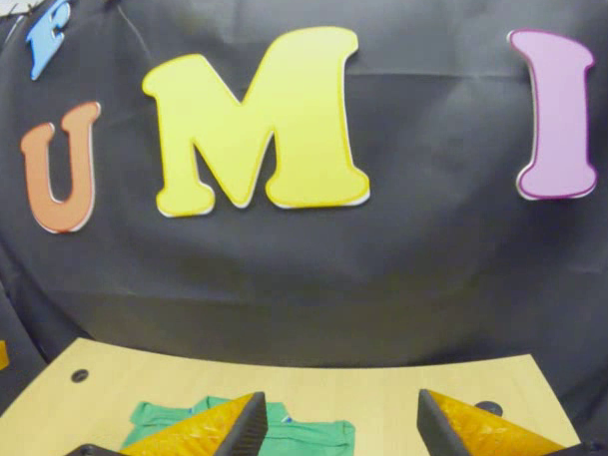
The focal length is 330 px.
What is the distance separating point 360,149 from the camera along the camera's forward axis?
1.424 ft

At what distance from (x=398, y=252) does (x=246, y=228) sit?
0.780ft

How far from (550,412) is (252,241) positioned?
1.976ft

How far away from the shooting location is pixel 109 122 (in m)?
0.496

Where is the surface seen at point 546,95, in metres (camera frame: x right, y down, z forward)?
(0.355, -0.246, 0.343)

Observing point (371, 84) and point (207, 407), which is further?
point (207, 407)

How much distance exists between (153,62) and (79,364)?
77.2cm

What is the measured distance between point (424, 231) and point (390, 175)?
106 millimetres

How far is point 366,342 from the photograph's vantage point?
1.741 ft

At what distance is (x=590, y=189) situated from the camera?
14.16 inches

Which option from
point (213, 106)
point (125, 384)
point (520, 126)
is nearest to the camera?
point (520, 126)

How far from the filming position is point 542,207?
1.288 feet

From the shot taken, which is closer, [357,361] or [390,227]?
[390,227]

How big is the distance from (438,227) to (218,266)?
14.14 inches

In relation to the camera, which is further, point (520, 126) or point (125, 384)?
point (125, 384)

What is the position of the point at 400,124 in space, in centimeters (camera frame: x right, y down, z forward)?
(13.1, -16.8, 41.4)

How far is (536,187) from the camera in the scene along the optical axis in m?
0.386

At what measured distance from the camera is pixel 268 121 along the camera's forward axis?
17.68 inches

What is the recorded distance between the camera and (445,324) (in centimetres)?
49.0

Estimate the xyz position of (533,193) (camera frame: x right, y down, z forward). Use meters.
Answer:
(0.339, -0.070, 0.389)

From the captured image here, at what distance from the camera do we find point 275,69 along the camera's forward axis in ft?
1.400

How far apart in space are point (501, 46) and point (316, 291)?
1.778ft

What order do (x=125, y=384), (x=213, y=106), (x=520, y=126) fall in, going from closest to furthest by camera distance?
(x=520, y=126) → (x=213, y=106) → (x=125, y=384)
